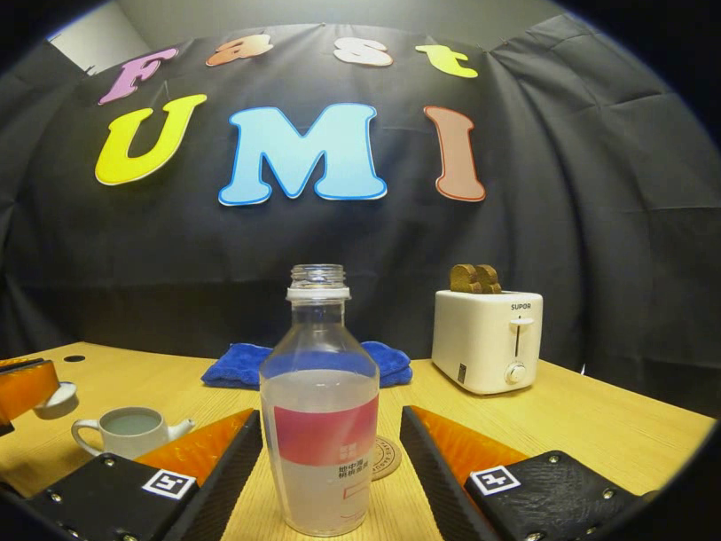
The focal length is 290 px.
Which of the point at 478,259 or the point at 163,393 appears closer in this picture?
the point at 163,393

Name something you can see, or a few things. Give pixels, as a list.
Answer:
- desk [601, 432]
- capless water bottle [319, 410]

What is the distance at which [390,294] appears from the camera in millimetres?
594

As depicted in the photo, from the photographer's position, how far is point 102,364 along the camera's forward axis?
0.386 m

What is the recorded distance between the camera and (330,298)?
0.127 metres

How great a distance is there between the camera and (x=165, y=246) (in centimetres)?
52.9

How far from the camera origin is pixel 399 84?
2.090 ft

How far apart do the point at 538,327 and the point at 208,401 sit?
0.504 metres

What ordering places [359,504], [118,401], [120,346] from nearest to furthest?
[359,504]
[118,401]
[120,346]

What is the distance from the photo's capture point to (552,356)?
622 mm

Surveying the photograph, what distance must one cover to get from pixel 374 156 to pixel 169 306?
60.5 centimetres

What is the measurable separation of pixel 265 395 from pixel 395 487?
174mm

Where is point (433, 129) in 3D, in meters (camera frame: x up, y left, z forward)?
(0.415, -0.196, 0.635)

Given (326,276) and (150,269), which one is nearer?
(326,276)

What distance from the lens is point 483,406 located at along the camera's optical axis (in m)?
0.329

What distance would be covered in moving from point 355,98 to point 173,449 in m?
0.802

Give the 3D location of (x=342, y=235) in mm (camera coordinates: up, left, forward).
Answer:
(83, 36, 583)

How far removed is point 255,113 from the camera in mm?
566
